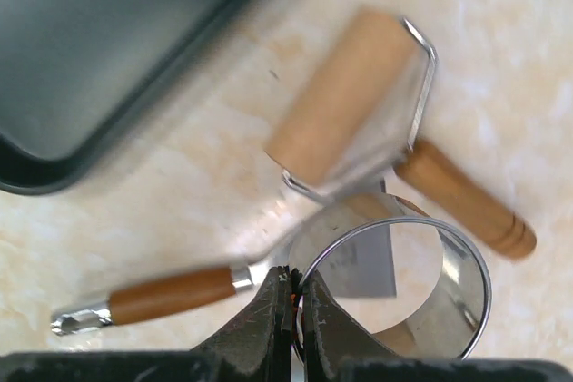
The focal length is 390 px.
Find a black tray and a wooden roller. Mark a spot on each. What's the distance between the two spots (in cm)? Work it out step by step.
Black tray: at (46, 72), depth ~ 21.6 cm
Wooden roller: at (429, 172), depth ~ 23.0 cm
Offset in the image plane ~ 22.3 cm
Depth offset = 23.0 - 21.6 = 1.4 cm
Distance = sqrt(offset in the image plane**2 + depth offset**2) = sqrt(22.3**2 + 1.4**2) = 22.3 cm
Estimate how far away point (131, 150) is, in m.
0.236
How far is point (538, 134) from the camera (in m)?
0.269
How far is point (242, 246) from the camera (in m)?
0.264
